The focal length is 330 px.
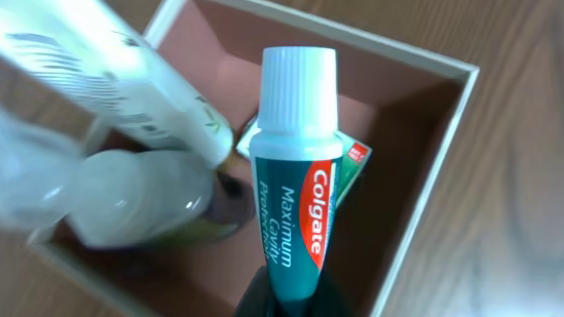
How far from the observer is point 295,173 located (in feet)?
0.209

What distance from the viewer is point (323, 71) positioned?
0.219ft

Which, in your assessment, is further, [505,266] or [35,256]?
[35,256]

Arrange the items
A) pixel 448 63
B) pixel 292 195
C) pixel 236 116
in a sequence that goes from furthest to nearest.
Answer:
1. pixel 236 116
2. pixel 448 63
3. pixel 292 195

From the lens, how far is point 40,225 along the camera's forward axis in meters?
0.121

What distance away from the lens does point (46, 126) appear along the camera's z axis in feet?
1.073

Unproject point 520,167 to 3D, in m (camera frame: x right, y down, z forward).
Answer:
(0.174, 0.007, 0.239)

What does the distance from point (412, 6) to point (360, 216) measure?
0.189 m

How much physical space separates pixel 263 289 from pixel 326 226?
0.023 metres

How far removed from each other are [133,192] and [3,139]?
51mm

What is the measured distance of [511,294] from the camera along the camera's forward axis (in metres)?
0.219

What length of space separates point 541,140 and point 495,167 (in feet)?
0.130

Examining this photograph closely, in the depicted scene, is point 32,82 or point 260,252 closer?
point 260,252

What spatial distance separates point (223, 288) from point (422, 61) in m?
0.208

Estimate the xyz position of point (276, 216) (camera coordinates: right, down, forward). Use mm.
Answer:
(-1, 12, 67)

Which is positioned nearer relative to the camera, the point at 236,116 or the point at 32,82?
the point at 236,116

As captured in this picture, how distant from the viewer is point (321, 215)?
0.067m

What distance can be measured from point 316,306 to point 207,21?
235mm

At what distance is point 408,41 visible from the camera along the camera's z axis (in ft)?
0.924

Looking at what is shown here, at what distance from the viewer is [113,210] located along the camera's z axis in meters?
0.148

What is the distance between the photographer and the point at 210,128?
8.27 inches

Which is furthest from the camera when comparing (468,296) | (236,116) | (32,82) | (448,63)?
(32,82)

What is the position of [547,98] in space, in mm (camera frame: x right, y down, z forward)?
(200, -45, 248)
